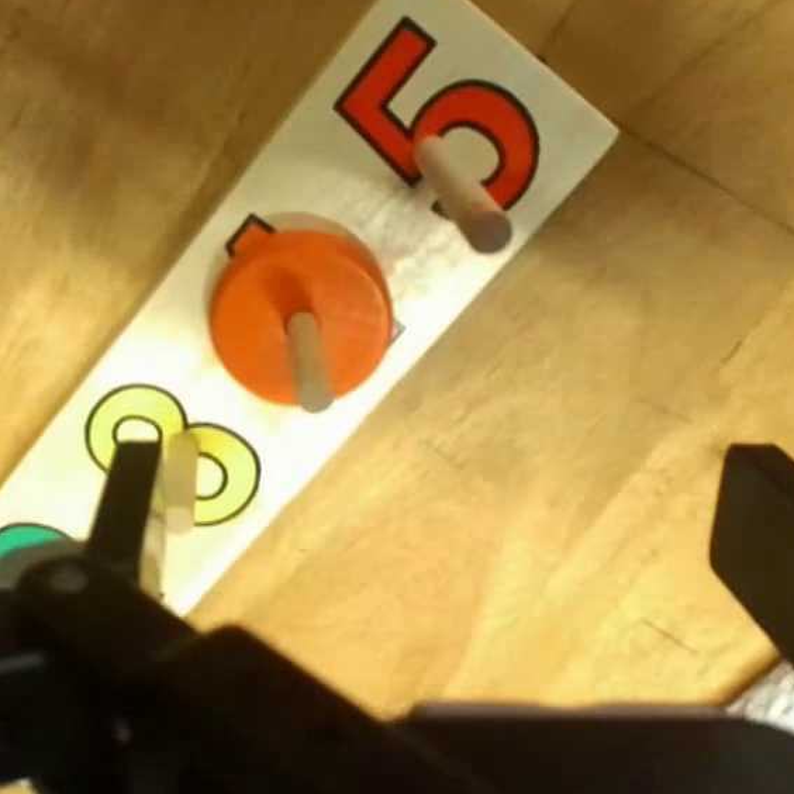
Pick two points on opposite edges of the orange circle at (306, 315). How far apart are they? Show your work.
Actual size ≈ 3.7 cm
Opposite edges: (210, 323), (391, 308)
Apparent size = √((391 − 210)² + (323 − 308)²) = 182 px
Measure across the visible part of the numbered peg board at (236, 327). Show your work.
Actual size ≈ 5.4 cm
Opposite edges: (168, 273), (358, 424)
Apparent size = √((358 − 168)² + (424 − 273)²) = 243 px
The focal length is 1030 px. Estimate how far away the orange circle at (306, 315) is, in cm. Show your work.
Depth = focal length × actual size ÷ apparent size = 1030 × 3.7 ÷ 182 = 20.9 cm
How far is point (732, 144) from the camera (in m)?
0.214
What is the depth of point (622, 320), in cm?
22.9
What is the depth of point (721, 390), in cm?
23.6
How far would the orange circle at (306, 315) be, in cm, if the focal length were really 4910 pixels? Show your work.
Depth = focal length × actual size ÷ apparent size = 4910 × 3.7 ÷ 182 = 99.8 cm
